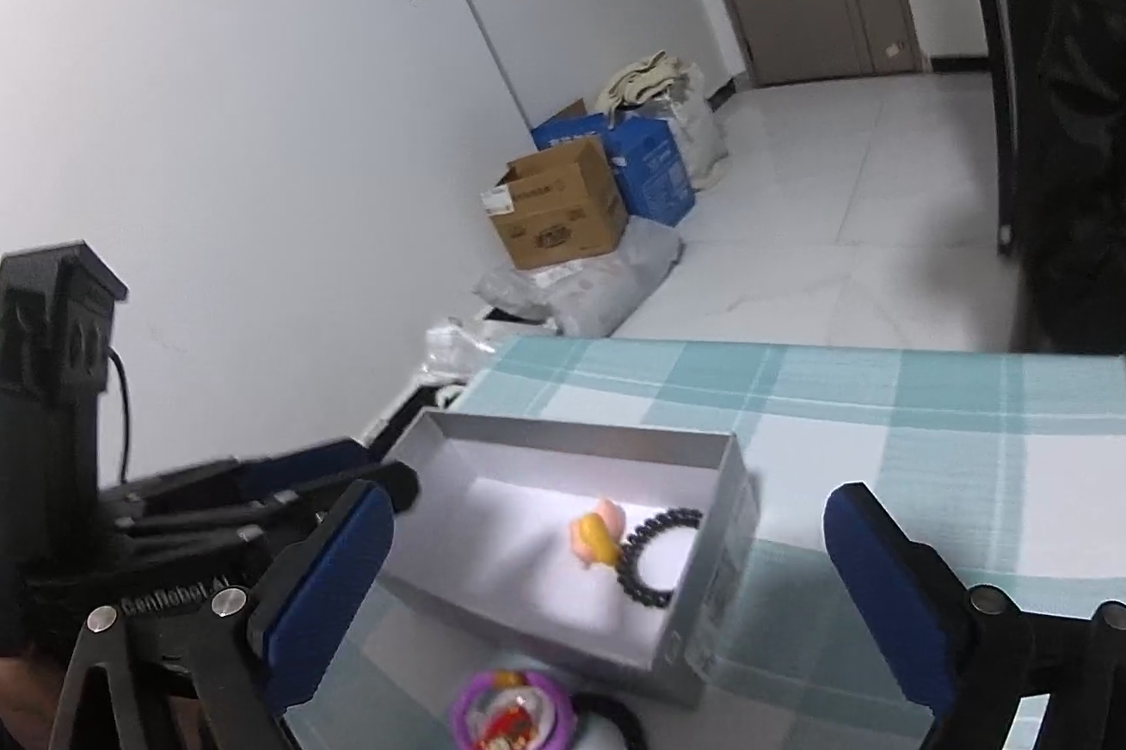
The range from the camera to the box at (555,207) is one thousand one hundred twenty-one millimetres.
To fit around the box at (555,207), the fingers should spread two hundred eighty-seven millimetres.
